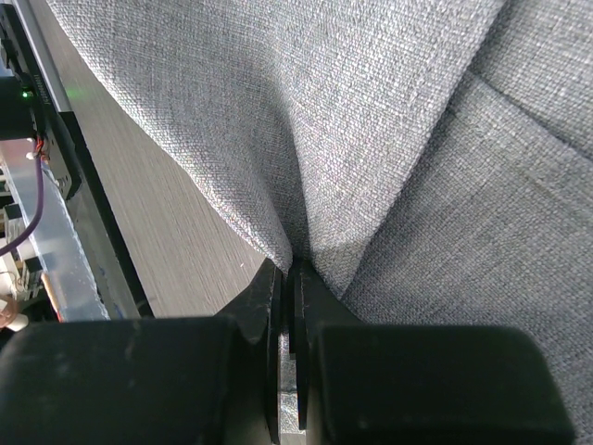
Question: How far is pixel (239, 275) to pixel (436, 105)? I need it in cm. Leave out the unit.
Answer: 14.0

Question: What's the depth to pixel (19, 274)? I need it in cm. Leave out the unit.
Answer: 79.2

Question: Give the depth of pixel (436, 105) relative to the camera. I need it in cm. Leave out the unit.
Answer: 9.2

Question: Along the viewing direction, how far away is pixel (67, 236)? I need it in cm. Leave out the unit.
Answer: 47.5

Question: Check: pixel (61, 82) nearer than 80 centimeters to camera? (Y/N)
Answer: Y

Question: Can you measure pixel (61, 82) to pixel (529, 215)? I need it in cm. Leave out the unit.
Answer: 41.2

